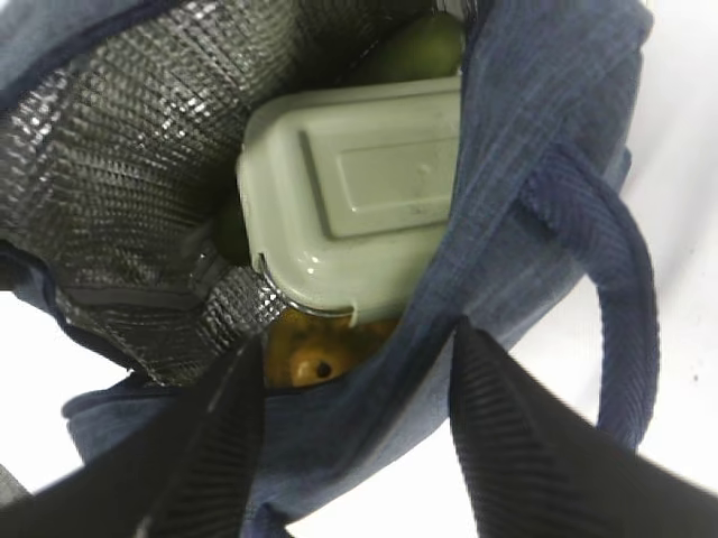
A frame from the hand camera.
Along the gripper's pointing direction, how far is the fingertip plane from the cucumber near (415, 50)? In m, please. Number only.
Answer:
0.182
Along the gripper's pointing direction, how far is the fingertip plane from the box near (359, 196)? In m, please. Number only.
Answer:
0.107
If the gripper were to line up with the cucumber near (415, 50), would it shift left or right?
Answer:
right
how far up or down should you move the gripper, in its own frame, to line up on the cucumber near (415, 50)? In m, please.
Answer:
up: 0.050
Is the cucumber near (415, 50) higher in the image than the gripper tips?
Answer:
yes
